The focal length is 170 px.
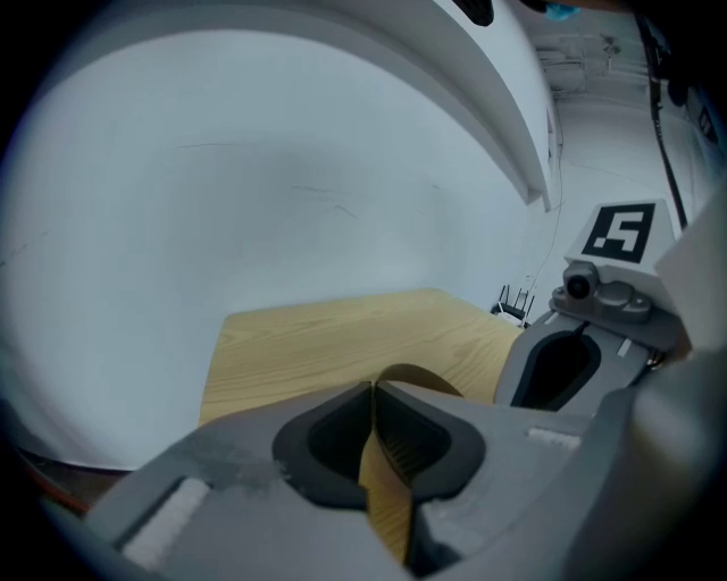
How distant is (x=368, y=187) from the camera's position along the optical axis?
0.35 m

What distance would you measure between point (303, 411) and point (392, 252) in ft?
1.40

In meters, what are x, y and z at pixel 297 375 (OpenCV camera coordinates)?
(-0.088, 0.104, 0.194)

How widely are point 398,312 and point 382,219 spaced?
22.6 centimetres

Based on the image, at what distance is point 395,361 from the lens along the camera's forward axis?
0.770 feet

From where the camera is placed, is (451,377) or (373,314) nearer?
(451,377)

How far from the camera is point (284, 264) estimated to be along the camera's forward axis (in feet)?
1.04

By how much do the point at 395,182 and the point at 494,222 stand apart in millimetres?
692

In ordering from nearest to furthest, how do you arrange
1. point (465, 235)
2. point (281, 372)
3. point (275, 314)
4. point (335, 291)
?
point (281, 372)
point (275, 314)
point (335, 291)
point (465, 235)

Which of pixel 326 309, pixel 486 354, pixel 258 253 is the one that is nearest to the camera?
pixel 486 354

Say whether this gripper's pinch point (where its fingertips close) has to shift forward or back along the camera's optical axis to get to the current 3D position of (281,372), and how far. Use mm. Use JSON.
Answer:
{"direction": "forward", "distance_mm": 83}

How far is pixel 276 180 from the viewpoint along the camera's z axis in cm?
25.0

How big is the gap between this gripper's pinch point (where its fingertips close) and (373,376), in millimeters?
112

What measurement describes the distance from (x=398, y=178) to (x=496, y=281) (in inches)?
41.71

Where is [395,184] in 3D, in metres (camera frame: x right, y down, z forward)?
(0.071, -0.266, 0.378)

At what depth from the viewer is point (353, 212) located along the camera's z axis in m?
0.35

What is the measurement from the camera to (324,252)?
352 millimetres

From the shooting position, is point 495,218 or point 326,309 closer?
point 326,309

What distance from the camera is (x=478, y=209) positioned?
1.996 ft

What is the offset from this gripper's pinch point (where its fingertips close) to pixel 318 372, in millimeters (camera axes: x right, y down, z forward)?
(-70, 50, 93)

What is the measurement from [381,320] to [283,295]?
0.21 meters

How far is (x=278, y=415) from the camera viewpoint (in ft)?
0.19

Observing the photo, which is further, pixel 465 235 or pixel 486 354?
pixel 465 235

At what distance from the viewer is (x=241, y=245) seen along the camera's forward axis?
0.26 meters

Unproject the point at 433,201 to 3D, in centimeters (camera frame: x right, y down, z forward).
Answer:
(19.9, -27.4, 46.1)

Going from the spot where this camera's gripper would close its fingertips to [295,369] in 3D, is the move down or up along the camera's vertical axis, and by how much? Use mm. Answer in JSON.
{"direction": "down", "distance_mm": 47}

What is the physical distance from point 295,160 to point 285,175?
3.4cm
